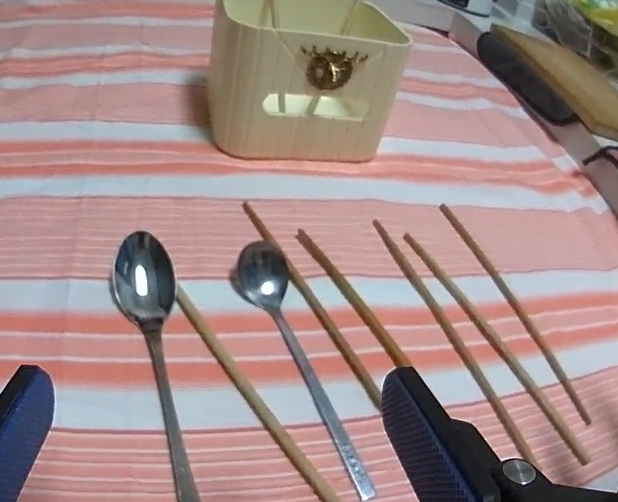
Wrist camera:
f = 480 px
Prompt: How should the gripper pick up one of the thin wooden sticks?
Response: Gently, gripping near its middle

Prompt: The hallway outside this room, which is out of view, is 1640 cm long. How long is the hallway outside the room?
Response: 1640 cm

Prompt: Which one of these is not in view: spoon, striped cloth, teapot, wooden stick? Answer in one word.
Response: Teapot

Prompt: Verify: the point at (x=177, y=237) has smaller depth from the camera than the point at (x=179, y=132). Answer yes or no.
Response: Yes.

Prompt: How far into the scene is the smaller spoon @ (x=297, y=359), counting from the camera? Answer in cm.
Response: The smaller spoon @ (x=297, y=359) sits 29.3 cm from the camera.

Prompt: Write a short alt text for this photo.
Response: Metal spoons and wooden chopsticks lie on a striped cloth in front of a cream holder.

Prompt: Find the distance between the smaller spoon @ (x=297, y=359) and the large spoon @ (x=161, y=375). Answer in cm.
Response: Measured point to point, the smaller spoon @ (x=297, y=359) and the large spoon @ (x=161, y=375) are 8.4 cm apart.

